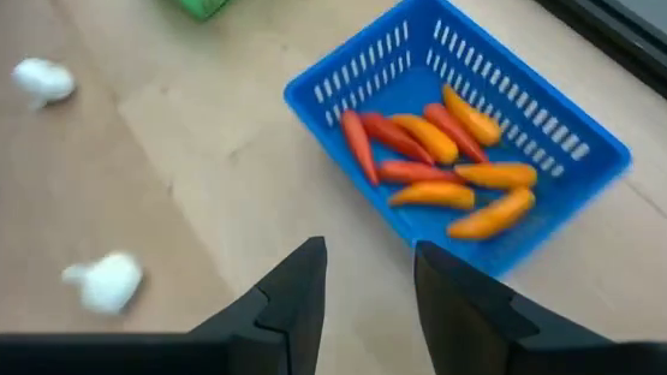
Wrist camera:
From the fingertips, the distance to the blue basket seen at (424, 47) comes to 0.197 m.
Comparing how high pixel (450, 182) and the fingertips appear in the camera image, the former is higher.
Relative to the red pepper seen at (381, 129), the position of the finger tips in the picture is lower.
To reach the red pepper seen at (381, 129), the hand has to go right.
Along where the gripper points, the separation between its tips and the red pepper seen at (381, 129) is 0.156 m.
